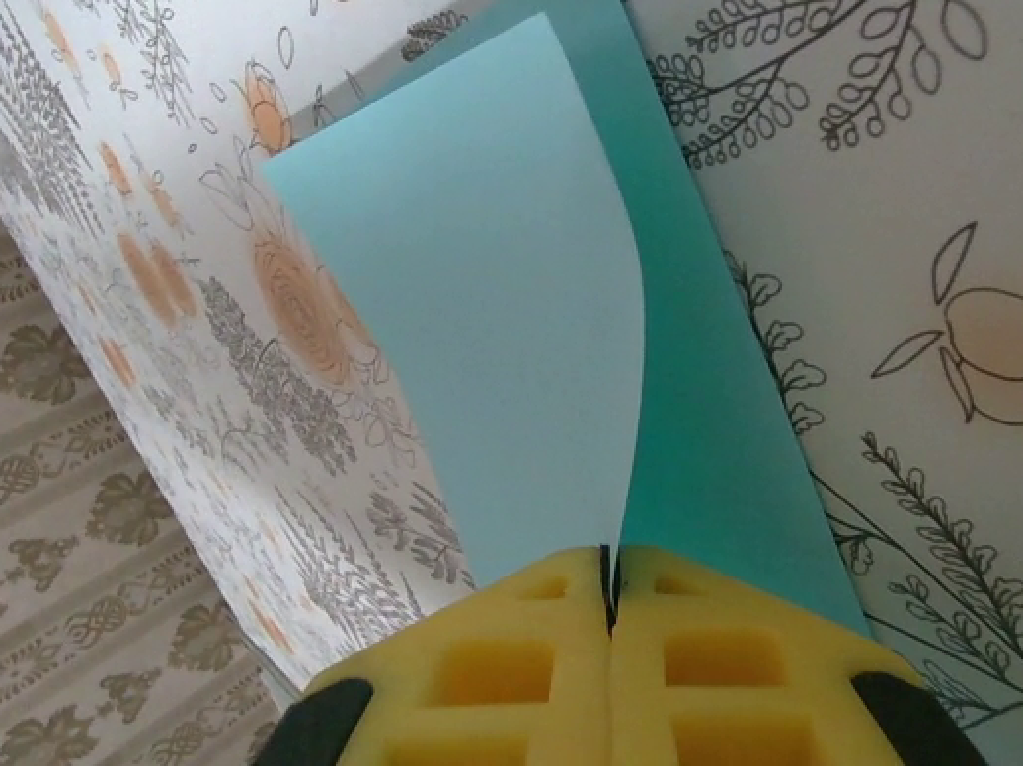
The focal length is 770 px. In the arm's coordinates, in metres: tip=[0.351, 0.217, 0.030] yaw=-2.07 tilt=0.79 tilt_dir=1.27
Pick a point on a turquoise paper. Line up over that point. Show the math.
Turquoise paper: at (723, 494)
Where the gripper would land: (695, 508)
Gap right in the picture: about 0.004 m
Gap up in the picture: about 0.005 m
Picture right, in the arm's axes = (cos(yaw), sin(yaw)) = (cos(-2.07), sin(-2.07)) = (-0.479, -0.878)
Picture up, in the arm's axes = (-sin(yaw), cos(yaw)) = (0.878, -0.479)
Move = gap right * picture right + gap up * picture up = 0.004 * (-0.479, -0.878) + 0.005 * (0.878, -0.479) = (0.002, -0.006) m
Target = tip + move = (0.351, 0.217) + (0.002, -0.006) = (0.353, 0.211) m
Length of the move = sqrt(0.002^2 + (-0.006)^2) = 0.006 m
Lined up to begin with (within 0.02 m)? 0.006 < 0.02, so yes
